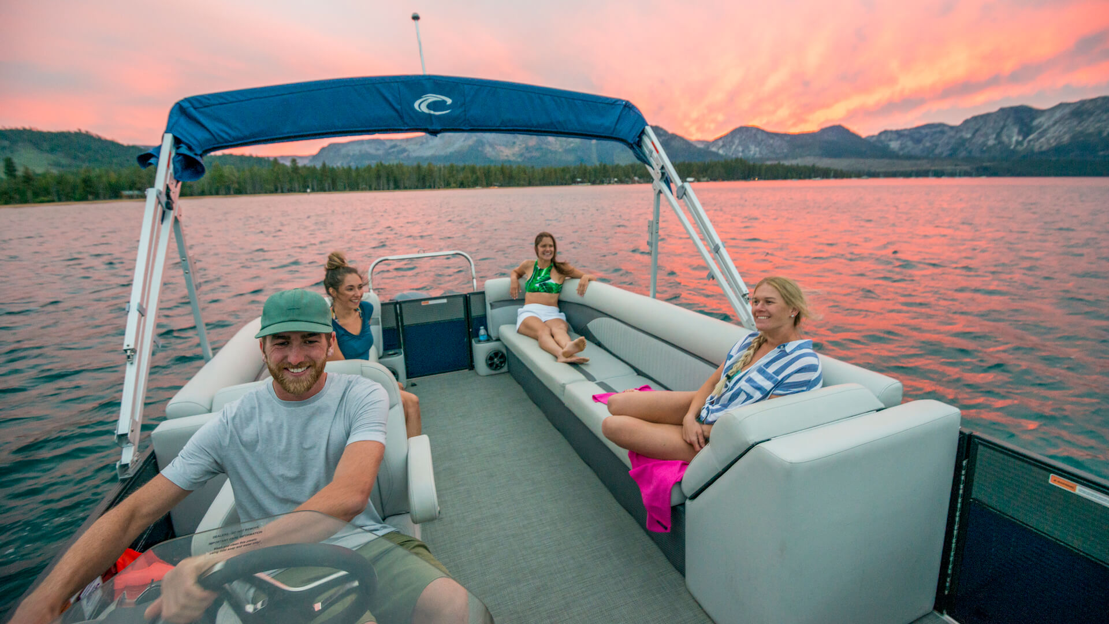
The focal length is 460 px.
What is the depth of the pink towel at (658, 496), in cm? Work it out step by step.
Edge pixels: (658, 459), (658, 532)
Real size: about 29.0 cm
Apparent size = 532 - 459 = 73 px
Distance from the camera = focal length * real size / apparent size = 460 * 29.0 / 73 = 182.7 cm
